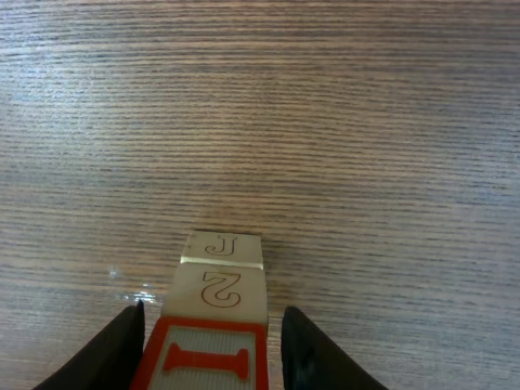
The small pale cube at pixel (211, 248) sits 4 cm from the gripper's fingertips.
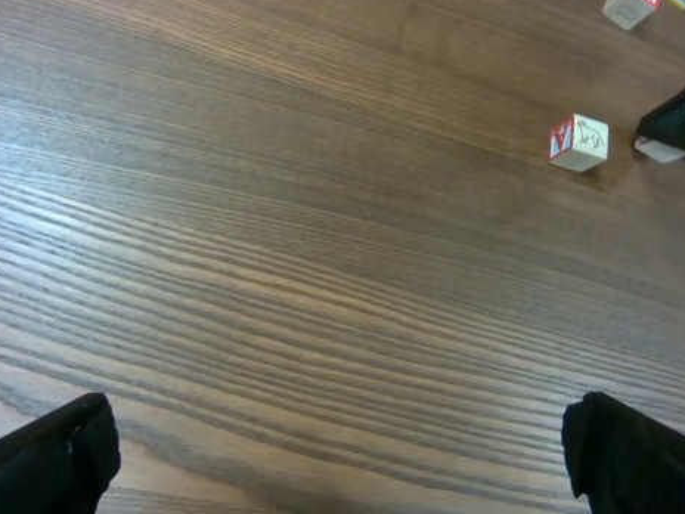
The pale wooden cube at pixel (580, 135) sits 33 cm from the gripper's fingertips.
